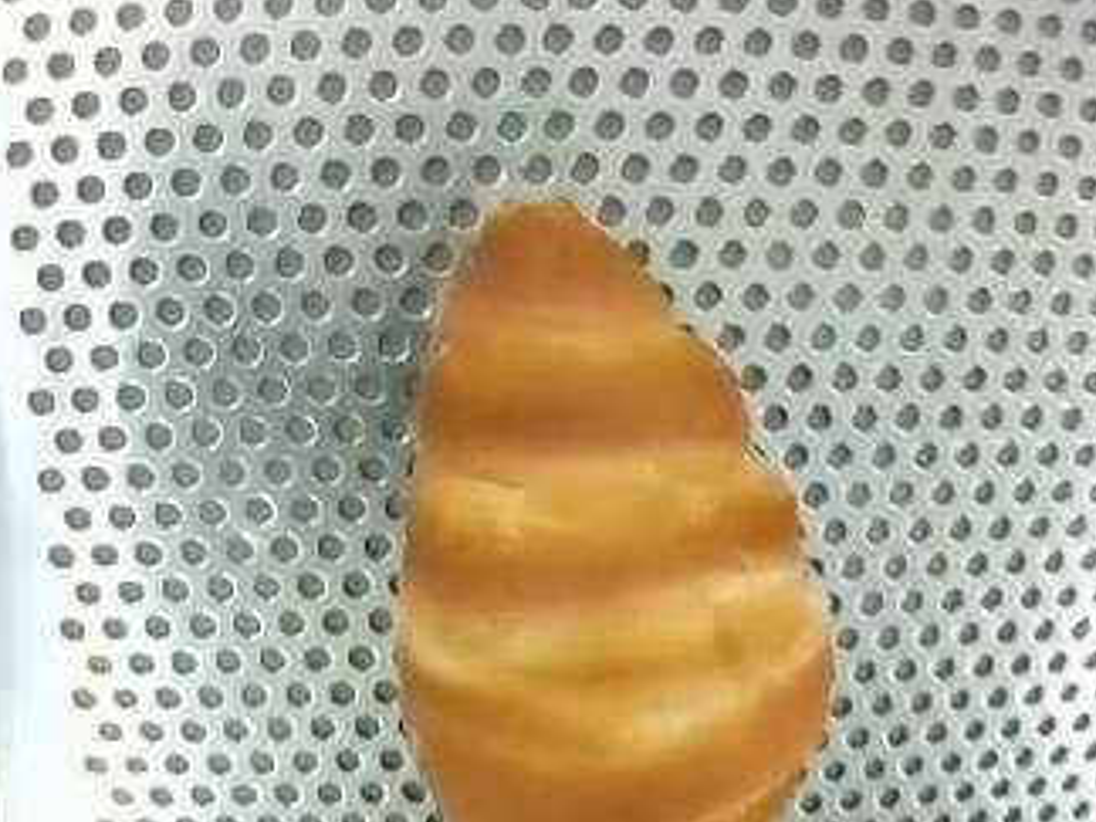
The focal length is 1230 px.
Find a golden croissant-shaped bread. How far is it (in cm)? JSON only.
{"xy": [610, 597], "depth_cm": 16.7}
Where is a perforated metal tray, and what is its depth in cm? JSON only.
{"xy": [1023, 120], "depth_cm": 18.9}
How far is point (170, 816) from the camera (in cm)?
22.4
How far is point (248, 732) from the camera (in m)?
0.219
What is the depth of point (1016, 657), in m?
0.226
